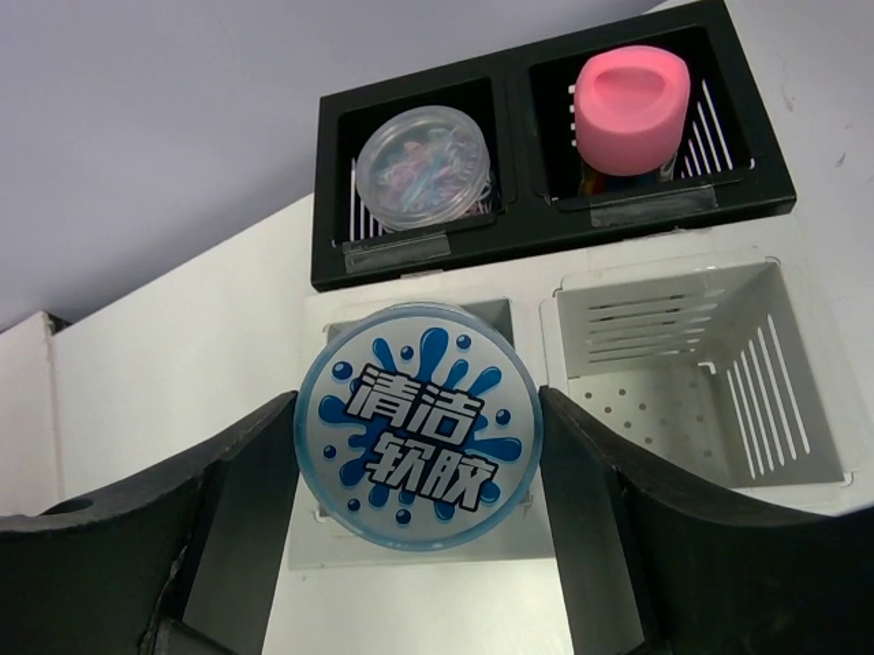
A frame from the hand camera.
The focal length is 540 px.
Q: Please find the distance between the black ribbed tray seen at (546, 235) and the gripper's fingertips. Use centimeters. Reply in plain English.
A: Measured at the fingertips, my distance to the black ribbed tray seen at (546, 235) is 9.3 cm.
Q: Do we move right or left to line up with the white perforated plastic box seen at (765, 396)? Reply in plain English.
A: To reach the white perforated plastic box seen at (765, 396), the hand has to go right.
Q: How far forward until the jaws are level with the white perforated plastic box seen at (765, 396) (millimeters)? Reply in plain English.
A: The remaining forward travel before the fingers are even with the white perforated plastic box seen at (765, 396) is 30 mm.
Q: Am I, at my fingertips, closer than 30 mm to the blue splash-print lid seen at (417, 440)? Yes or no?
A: yes
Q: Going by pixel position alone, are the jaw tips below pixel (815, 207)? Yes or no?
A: Yes.
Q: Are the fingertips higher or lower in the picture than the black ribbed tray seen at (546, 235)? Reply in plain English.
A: The fingertips are lower in the picture.
